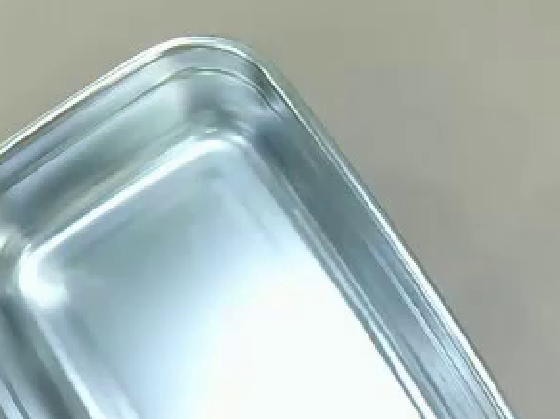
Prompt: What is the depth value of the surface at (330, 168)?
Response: Approx. 8.7 in.

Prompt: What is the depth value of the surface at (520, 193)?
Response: Approx. 10.1 in.

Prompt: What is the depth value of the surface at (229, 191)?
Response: Approx. 10.1 in.

